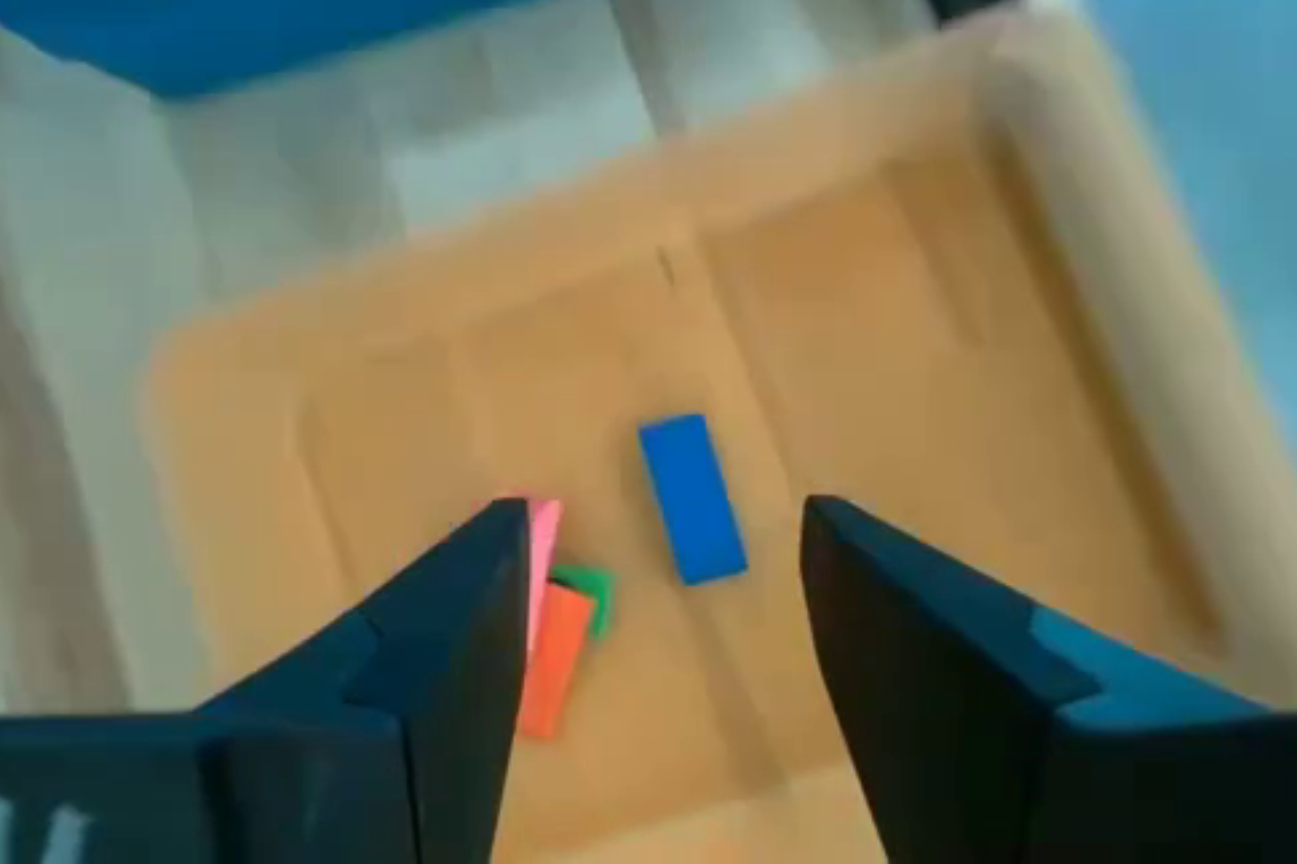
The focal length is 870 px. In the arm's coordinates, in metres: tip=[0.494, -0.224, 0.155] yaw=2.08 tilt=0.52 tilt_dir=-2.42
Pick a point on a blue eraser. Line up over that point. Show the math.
Blue eraser: pixel (691, 496)
Going straight down, the gripper lands at: (692, 520)
Offset right in the image: about -0.001 m
Offset up in the image: about 0.007 m
Image right, in the arm's axes = (cos(yaw), sin(yaw)) = (cos(2.08), sin(2.08)) = (-0.487, 0.873)
Image up, in the arm's axes = (-sin(yaw), cos(yaw)) = (-0.873, -0.487)
Move = offset right * image right + offset up * image up = -0.001 * (-0.487, 0.873) + 0.007 * (-0.873, -0.487) = (-0.006, -0.004) m
Goal = tip + move = (0.494, -0.224) + (-0.006, -0.004) = (0.488, -0.228) m
Length of the move = sqrt((-0.006)^2 + (-0.004)^2) = 0.007 m
Lined up to begin with (within 0.02 m)? 0.007 < 0.02, so yes
